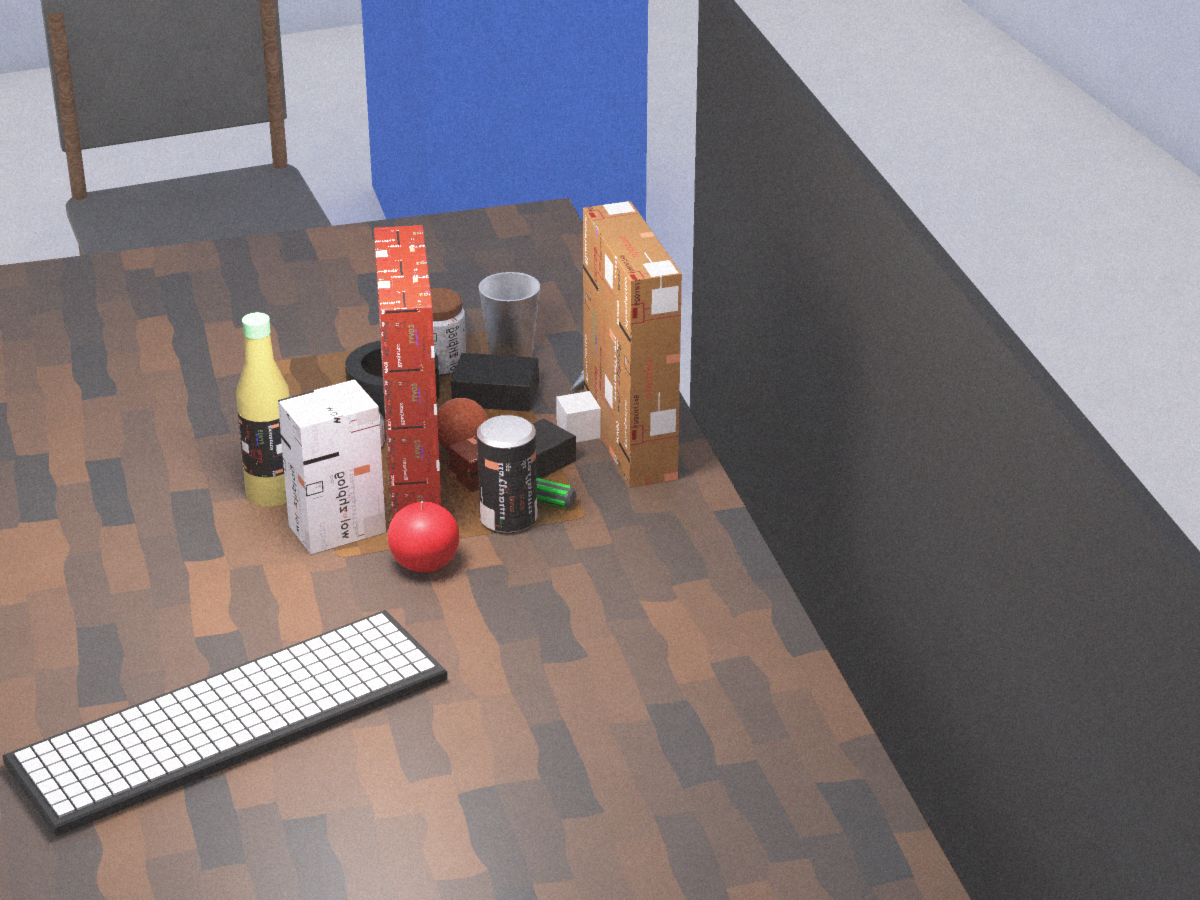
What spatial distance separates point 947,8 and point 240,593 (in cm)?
422.4

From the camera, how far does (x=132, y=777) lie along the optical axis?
2279 mm

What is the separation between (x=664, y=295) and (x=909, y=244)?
28.1 cm

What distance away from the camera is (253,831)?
7.344 ft

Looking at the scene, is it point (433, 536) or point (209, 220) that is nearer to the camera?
point (433, 536)

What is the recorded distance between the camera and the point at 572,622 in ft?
8.270

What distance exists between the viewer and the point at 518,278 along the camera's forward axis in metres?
2.978

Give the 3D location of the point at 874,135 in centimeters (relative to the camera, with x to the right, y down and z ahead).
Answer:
(66.2, -75.9, 564.9)

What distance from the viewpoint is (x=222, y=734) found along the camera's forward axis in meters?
2.335

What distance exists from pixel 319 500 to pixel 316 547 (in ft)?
0.201

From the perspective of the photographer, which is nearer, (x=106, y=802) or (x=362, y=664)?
(x=106, y=802)

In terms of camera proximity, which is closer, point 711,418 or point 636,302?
point 636,302

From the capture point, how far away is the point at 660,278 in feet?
8.552

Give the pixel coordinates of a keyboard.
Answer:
(220, 721)

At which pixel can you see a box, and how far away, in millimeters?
[496,381], 2877 millimeters

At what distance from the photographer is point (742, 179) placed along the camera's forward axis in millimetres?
3211

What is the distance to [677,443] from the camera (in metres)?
2.731

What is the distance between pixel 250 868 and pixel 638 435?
0.755 metres

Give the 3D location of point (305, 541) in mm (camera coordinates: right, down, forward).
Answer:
(-331, 103, 2633)
